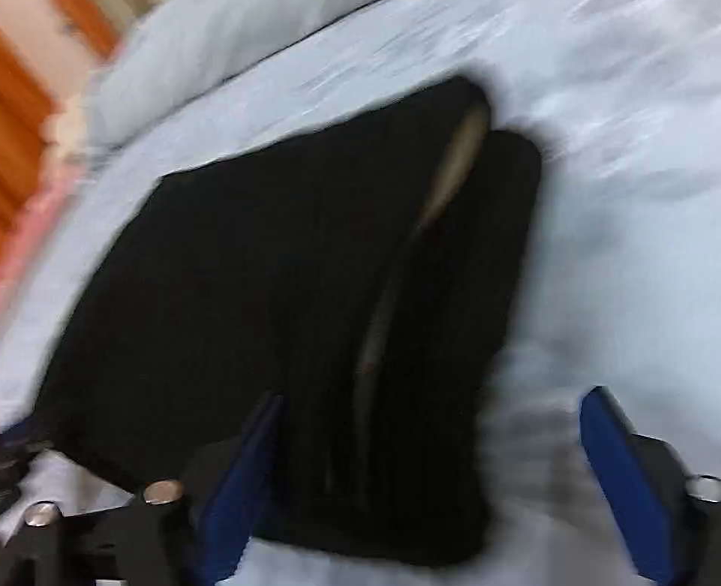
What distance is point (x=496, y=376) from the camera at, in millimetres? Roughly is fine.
about 151 mm
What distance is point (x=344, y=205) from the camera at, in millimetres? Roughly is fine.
about 160 mm
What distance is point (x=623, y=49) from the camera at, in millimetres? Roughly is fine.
about 217 mm
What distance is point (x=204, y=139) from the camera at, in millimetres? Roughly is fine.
about 553 mm
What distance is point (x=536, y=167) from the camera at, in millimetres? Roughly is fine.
about 160 mm
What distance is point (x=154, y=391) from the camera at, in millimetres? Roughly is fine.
about 197 mm
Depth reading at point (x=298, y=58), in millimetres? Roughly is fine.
about 557 mm
